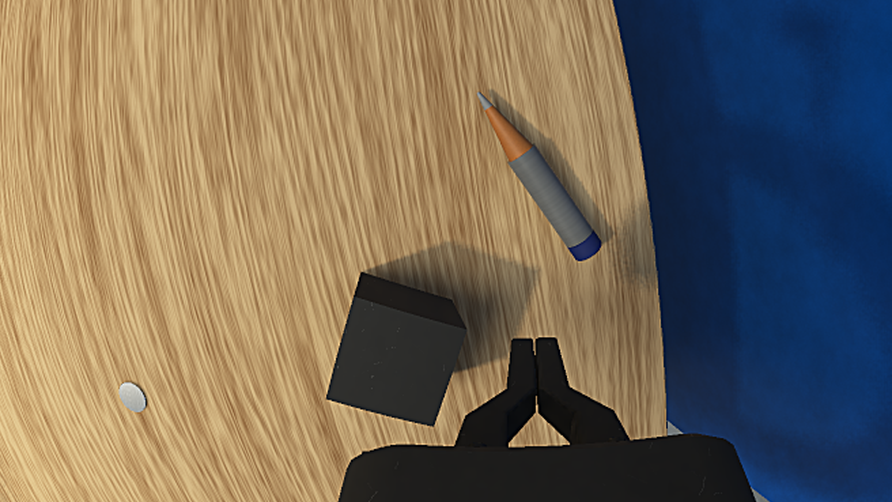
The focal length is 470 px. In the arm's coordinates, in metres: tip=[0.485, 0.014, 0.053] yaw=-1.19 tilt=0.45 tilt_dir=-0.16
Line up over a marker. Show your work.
Marker: pixel (544, 187)
Spot straight below the gripper: (476, 283)
Offset right in the image ≈ 0.034 m
Offset up in the image ≈ 0.056 m
Image right, in the arm's axes = (cos(yaw), sin(yaw)) = (cos(-1.19), sin(-1.19)) = (0.372, -0.928)
Image up, in the arm's axes = (-sin(yaw), cos(yaw)) = (0.928, 0.372)
Move = offset right · image right + offset up · image up = 0.034 · (0.372, -0.928) + 0.056 · (0.928, 0.372) = (0.065, -0.011) m
Goal = tip + move = (0.485, 0.014) + (0.065, -0.011) = (0.550, 0.003) m
Length of the move = √(0.065² + (-0.011)²) = 0.066 m
Lined up already (within 0.02 m)? 0.066 ≥ 0.02, so no
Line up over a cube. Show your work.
Cube: pixel (397, 351)
Spot straight below the gripper: (476, 283)
Offset right in the image ≈ -0.048 m
Offset up in the image ≈ -0.018 m
Image right, in the arm's axes = (cos(yaw), sin(yaw)) = (cos(-1.19), sin(-1.19)) = (0.372, -0.928)
Image up, in the arm's axes = (-sin(yaw), cos(yaw)) = (0.928, 0.372)
Move = offset right · image right + offset up · image up = -0.048 · (0.372, -0.928) + (-0.018) · (0.928, 0.372) = (-0.035, 0.038) m
Goal = tip + move = (0.485, 0.014) + (-0.035, 0.038) = (0.450, 0.052) m
Length of the move = √((-0.035)² + 0.038²) = 0.052 m
Lined up already (within 0.02 m)? 0.052 ≥ 0.02, so no
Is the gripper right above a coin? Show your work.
Coin: pixel (132, 396)
Spot straight below the gripper: (476, 283)
Offset right in the image ≈ -0.232 m
Offset up in the image ≈ -0.075 m
Image right, in the arm's axes = (cos(yaw), sin(yaw)) = (cos(-1.19), sin(-1.19)) = (0.372, -0.928)
Image up, in the arm's axes = (-sin(yaw), cos(yaw)) = (0.928, 0.372)
Move = offset right · image right + offset up · image up = -0.232 · (0.372, -0.928) + (-0.075) · (0.928, 0.372) = (-0.156, 0.187) m
Goal = tip + move = (0.485, 0.014) + (-0.156, 0.187) = (0.329, 0.201) m
Length of the move = √((-0.156)² + 0.187²) = 0.244 m
Lined up (within 0.02 m)? 0.244 ≥ 0.02, so no
